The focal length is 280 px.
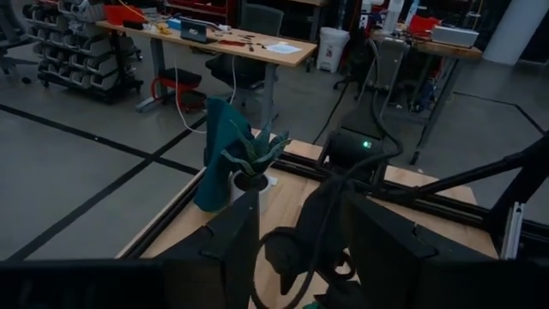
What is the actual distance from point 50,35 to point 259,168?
144.60 inches

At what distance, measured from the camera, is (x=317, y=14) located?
5014mm

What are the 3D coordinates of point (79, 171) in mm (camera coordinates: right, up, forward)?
(-1549, -109, 2160)

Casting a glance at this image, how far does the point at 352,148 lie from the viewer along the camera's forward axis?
36.9cm

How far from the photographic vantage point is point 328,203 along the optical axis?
311 millimetres

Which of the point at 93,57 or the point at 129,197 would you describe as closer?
the point at 129,197

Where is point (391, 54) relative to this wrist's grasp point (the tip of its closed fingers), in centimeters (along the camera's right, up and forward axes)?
(17.2, 18.1, 32.6)

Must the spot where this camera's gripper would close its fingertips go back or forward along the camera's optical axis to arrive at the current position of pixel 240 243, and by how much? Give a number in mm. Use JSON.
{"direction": "back", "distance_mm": 37}

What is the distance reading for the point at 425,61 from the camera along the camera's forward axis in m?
3.166

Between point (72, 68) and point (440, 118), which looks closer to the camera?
point (72, 68)

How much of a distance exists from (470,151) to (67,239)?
11.617 ft

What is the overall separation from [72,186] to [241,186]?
1.972m

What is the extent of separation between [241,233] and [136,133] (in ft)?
9.777

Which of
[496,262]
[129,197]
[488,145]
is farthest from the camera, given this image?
[488,145]

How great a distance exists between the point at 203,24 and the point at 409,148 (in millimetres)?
2288

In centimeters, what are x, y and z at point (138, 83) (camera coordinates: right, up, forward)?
(-173.2, 92.5, 346.7)

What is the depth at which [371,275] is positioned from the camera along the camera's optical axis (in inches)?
3.19

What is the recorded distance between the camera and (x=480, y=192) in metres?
2.291

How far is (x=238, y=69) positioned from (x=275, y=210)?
2.365 meters

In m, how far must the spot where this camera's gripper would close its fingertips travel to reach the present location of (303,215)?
0.219

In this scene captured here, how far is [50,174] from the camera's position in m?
2.100

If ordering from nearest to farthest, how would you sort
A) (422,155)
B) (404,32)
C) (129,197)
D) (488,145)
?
(129,197), (404,32), (422,155), (488,145)

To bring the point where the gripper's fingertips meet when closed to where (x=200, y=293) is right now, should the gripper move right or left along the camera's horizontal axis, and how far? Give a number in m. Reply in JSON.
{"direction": "left", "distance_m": 0.023}

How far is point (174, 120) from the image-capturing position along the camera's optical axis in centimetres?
299.2

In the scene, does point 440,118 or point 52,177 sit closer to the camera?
point 52,177

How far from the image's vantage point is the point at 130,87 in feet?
11.292

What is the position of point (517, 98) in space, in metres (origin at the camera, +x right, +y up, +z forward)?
(3.971, 0.971, 4.512)
